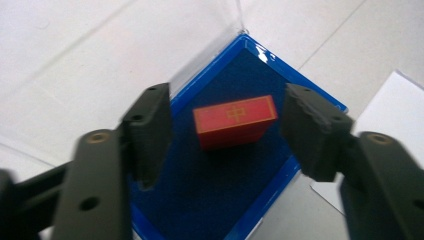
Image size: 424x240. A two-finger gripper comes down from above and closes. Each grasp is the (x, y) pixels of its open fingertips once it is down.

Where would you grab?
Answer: [[163, 153], [291, 116]]

